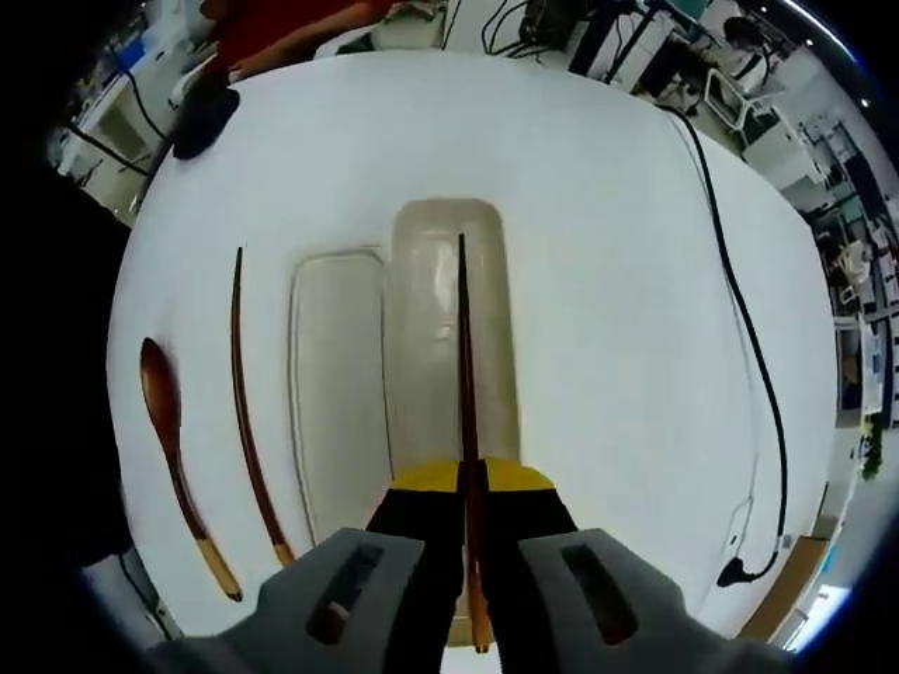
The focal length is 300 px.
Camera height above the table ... 5.7 inches
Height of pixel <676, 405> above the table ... 0.0 inches
